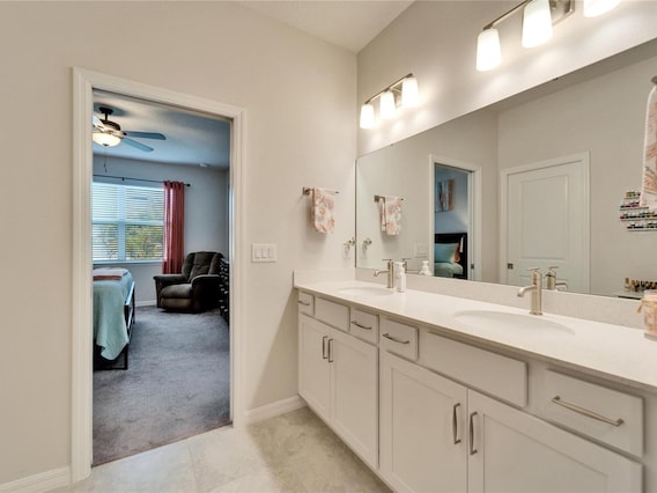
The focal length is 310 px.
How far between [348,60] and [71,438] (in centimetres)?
293

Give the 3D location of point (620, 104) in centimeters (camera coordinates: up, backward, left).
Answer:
(51, -105, -104)

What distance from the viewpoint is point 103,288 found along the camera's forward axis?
275 cm

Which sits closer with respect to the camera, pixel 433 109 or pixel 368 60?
pixel 433 109

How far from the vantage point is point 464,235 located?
164cm

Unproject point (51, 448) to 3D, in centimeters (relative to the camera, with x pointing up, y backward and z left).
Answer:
(-97, -155, 133)

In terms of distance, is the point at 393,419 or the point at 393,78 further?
the point at 393,78

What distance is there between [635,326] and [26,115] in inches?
104

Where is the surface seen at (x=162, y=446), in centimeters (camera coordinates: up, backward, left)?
(-114, -182, 94)

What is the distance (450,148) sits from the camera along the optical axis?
173cm

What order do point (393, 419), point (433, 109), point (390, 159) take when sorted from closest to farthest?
point (393, 419) → point (433, 109) → point (390, 159)

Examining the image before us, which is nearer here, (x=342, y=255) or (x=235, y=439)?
(x=235, y=439)

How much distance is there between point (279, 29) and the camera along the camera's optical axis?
7.03 ft

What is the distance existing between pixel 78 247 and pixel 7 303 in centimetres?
36

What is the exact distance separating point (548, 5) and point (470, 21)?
1.45ft

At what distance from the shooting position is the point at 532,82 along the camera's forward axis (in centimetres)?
132

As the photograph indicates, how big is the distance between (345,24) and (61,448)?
296cm

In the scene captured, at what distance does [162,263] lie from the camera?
5916 mm

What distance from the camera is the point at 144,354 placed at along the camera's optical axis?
325 centimetres

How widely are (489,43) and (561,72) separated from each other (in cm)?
37

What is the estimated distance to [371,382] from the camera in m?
1.42

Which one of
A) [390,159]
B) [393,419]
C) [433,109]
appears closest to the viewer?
[393,419]

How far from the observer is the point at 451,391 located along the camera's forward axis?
1.04 meters
